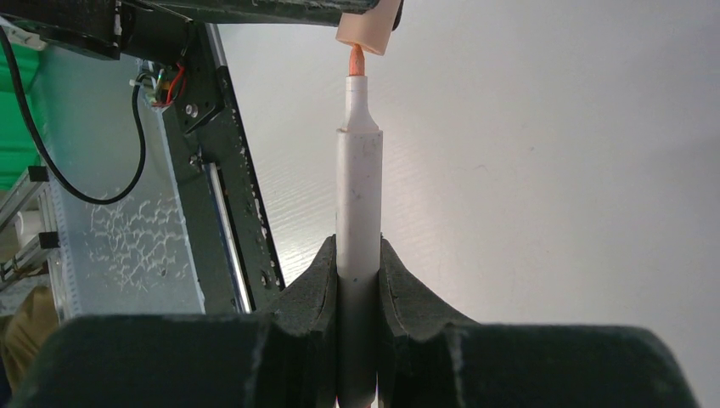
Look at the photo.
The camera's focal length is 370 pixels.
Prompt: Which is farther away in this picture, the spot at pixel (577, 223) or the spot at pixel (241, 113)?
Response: The spot at pixel (241, 113)

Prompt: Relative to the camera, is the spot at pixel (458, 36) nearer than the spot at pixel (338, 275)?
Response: Nope

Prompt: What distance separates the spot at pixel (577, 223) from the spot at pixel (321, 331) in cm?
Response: 18.9 cm

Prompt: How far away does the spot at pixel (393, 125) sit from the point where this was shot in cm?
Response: 26.5 cm

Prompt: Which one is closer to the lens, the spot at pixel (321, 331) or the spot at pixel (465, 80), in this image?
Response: The spot at pixel (321, 331)

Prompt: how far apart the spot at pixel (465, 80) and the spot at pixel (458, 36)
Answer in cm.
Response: 2.9 cm

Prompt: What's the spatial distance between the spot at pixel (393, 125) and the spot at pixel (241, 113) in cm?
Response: 17.1 cm

